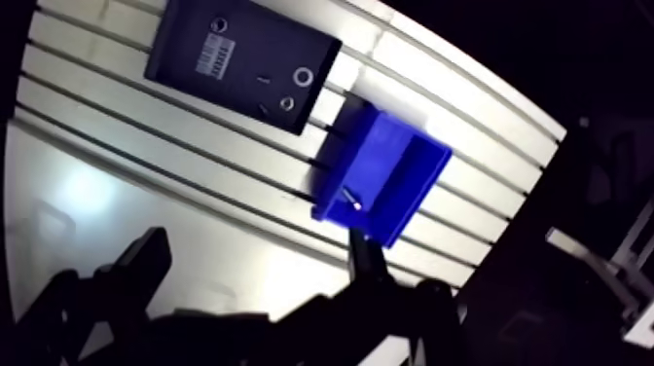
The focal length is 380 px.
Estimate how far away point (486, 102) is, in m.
0.462
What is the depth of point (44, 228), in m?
0.498
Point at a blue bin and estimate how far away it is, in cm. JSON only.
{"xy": [391, 162], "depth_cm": 49.5}
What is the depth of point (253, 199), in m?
0.508
